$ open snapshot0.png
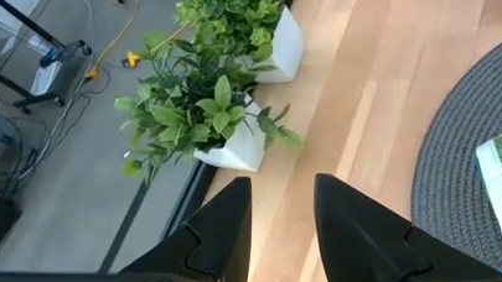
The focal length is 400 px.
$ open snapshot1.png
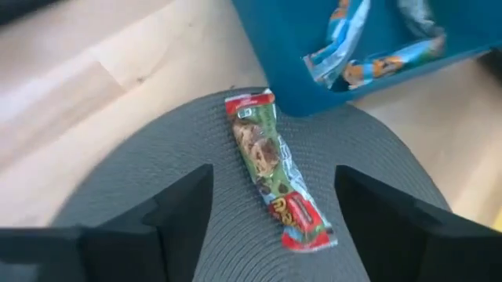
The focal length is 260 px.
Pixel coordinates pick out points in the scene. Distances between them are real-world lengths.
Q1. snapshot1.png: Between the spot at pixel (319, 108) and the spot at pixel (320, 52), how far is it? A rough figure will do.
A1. The 3D distance between the spot at pixel (320, 52) and the spot at pixel (319, 108) comes to 63 mm.

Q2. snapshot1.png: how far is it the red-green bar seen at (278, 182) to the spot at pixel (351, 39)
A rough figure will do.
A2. The vector from the red-green bar seen at (278, 182) to the spot at pixel (351, 39) has a length of 153 mm.

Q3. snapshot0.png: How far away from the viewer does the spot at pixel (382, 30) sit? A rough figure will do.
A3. The camera is separated from the spot at pixel (382, 30) by 440 mm.

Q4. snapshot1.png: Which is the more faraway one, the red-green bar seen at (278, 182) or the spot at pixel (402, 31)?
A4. From the camera's viewpoint, the farther of the red-green bar seen at (278, 182) and the spot at pixel (402, 31) is the spot at pixel (402, 31).

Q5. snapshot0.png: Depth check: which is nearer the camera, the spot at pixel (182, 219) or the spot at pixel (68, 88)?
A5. Between the spot at pixel (182, 219) and the spot at pixel (68, 88), the one that comes first in depth is the spot at pixel (182, 219).

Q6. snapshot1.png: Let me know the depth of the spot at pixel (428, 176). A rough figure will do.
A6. The camera sees the spot at pixel (428, 176) at a depth of 250 mm.

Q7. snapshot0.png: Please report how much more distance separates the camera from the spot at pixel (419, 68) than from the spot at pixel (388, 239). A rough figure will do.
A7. The difference in camera distance, the spot at pixel (419, 68) minus the spot at pixel (388, 239), is 318 mm.

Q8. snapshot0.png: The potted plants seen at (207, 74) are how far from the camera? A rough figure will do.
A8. Relative to the camera, the potted plants seen at (207, 74) sit at a depth of 381 mm.

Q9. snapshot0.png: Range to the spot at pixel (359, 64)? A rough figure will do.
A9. From the lens, the spot at pixel (359, 64) is about 434 mm away.

